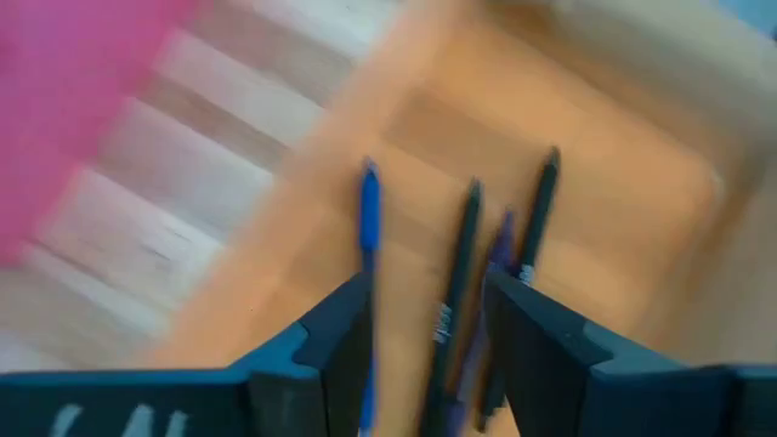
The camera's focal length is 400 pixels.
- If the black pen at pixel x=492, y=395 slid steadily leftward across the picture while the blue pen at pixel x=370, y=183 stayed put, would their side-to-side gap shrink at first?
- yes
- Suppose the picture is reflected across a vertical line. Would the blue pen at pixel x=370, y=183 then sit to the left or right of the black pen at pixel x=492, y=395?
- right
